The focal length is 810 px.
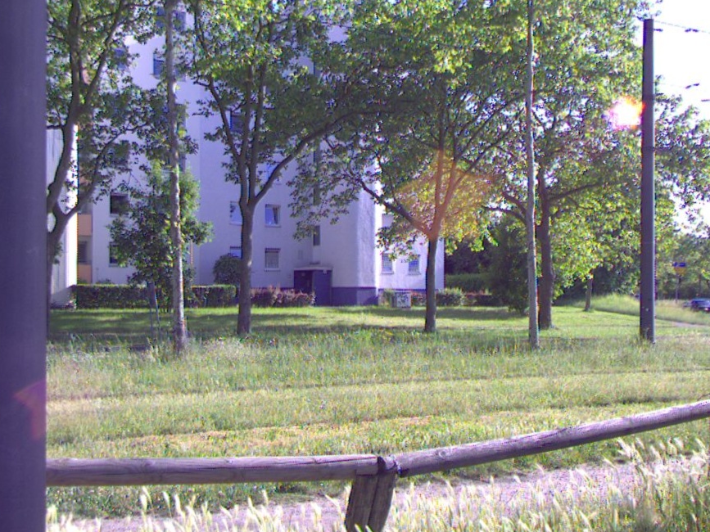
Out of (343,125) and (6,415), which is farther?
(343,125)

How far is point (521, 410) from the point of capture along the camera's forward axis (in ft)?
29.8

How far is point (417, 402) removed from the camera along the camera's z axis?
956cm

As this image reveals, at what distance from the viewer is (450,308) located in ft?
150

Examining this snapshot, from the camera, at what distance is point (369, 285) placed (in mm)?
52658

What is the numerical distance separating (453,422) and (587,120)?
24.2 m

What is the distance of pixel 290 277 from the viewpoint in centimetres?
5374

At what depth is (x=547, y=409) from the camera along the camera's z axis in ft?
30.3

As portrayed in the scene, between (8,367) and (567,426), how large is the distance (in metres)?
7.38

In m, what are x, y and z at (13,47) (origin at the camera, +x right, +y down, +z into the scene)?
(-0.81, -0.49, 1.86)

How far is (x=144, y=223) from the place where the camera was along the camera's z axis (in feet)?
118

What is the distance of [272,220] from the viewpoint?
52957mm

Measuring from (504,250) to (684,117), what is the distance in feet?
57.6

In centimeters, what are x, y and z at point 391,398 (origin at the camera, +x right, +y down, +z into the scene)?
(43, 151, 958)

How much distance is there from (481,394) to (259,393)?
114 inches

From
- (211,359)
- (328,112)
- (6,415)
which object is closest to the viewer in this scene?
(6,415)

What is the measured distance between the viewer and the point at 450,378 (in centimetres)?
1243

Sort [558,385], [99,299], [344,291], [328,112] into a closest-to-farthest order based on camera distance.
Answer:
[558,385] → [328,112] → [99,299] → [344,291]

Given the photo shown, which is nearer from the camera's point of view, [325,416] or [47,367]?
[325,416]

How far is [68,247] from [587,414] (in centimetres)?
3588

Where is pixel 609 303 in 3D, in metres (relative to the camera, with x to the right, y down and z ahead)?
(18.45, 2.65, 60.30)

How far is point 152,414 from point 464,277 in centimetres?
6234

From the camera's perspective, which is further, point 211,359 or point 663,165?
point 663,165
